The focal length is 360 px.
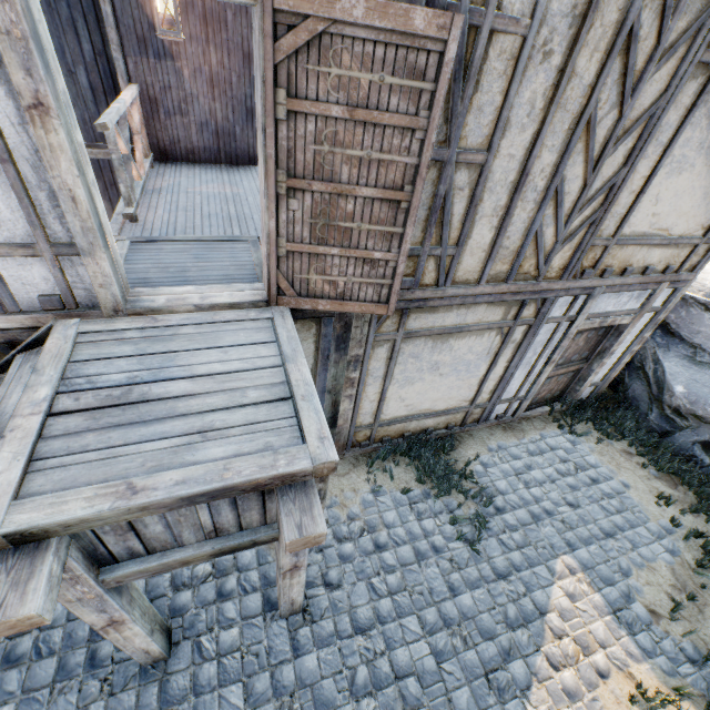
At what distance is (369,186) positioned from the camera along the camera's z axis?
2.76 metres

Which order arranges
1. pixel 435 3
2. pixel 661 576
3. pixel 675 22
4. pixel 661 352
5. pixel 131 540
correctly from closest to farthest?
1. pixel 131 540
2. pixel 435 3
3. pixel 675 22
4. pixel 661 576
5. pixel 661 352

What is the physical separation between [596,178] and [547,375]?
3.42 m

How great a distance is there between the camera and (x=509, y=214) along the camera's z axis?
12.2ft

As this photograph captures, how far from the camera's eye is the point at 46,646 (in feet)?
12.0

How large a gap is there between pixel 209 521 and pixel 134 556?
1.75ft

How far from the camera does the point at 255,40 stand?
2344 millimetres

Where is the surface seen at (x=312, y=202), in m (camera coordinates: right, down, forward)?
(-0.34, -1.21, 2.81)

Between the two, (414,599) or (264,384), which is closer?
(264,384)

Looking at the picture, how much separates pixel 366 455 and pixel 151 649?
11.4 feet

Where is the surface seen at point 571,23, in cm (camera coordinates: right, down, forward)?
(169, -257, 276)

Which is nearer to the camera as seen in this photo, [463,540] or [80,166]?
[80,166]

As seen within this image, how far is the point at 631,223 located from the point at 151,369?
554cm

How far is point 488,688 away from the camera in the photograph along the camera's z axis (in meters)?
3.84

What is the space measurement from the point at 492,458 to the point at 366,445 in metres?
2.24

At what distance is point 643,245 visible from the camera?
4.77 m

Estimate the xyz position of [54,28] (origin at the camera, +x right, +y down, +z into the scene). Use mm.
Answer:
(-4752, -5173, 5621)

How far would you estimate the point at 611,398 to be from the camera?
304 inches

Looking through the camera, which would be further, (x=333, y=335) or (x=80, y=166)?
(x=333, y=335)

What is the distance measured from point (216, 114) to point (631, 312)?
26.4 ft

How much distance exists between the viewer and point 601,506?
5.71m

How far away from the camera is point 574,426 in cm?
699

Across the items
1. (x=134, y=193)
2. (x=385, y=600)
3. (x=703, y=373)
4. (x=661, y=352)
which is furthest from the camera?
(x=661, y=352)
